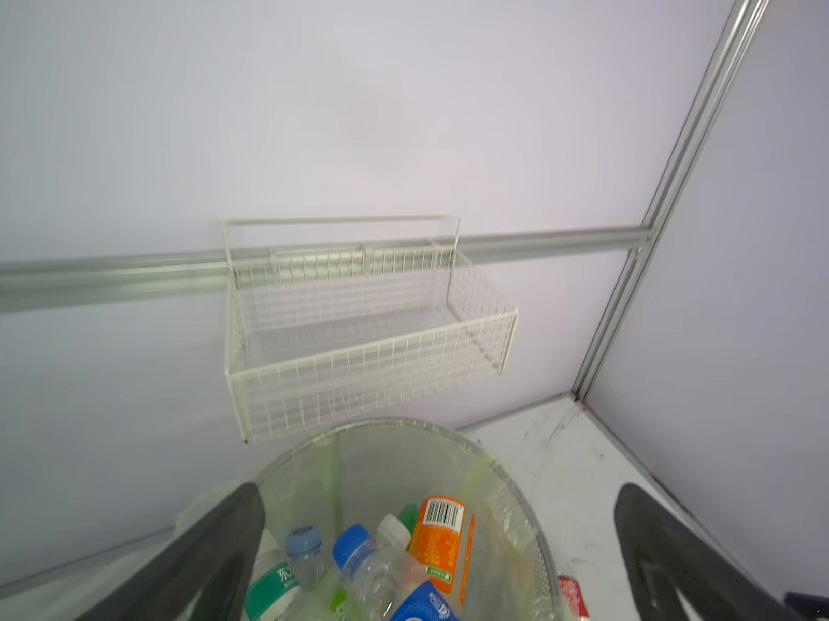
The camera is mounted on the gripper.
fingertip-to-blue-capped bottle located at (384, 574) displacement	Left: 44 millimetres, down: 196 millimetres, forward: 85 millimetres.
the bin located at (376, 464) fingertip range	317 millimetres.
lateral correction for the blue cap located at (356, 535)	Left.
lens-to-blue cap located at (356, 535) distance	287 millimetres.
